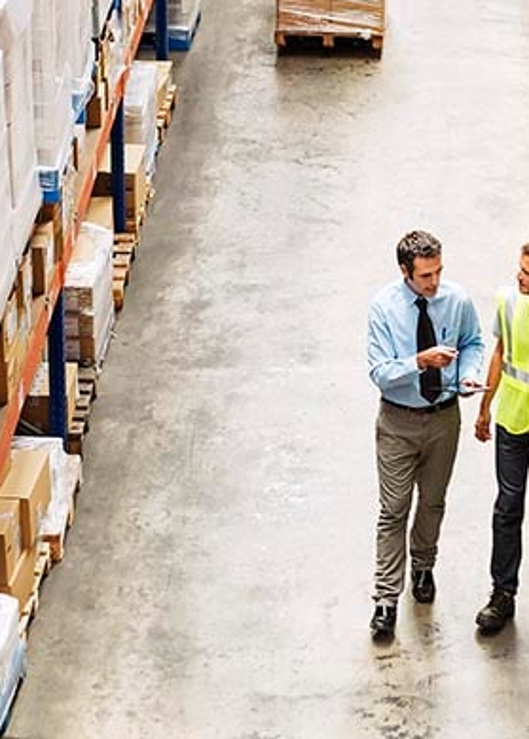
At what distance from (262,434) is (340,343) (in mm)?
1049

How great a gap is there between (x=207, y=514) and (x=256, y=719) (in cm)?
164

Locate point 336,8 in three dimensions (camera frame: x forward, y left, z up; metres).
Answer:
(15.69, -0.51, 2.57)

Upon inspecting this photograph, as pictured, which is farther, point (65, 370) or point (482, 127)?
point (482, 127)

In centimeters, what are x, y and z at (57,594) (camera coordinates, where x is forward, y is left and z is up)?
(975, 90, -98)

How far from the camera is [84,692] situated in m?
9.05

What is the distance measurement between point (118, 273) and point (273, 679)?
150 inches

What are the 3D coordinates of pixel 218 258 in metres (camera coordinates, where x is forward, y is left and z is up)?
(12.84, 0.26, 0.64)

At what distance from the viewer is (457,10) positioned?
54.7 ft

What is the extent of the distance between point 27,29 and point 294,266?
4.64 meters

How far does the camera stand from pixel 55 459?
32.6ft

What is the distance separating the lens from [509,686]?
355 inches

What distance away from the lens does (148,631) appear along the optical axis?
31.0 ft

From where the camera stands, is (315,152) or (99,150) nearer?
(99,150)

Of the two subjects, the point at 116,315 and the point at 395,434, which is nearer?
the point at 395,434

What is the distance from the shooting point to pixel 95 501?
1045 centimetres

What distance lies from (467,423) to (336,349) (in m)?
1.01

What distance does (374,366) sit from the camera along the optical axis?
29.1 ft

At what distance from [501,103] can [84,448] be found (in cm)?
531

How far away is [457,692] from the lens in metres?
8.98

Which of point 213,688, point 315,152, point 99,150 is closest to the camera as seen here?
point 213,688

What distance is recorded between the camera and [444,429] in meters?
9.12

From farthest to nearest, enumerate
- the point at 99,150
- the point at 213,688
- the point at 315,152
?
the point at 315,152, the point at 99,150, the point at 213,688
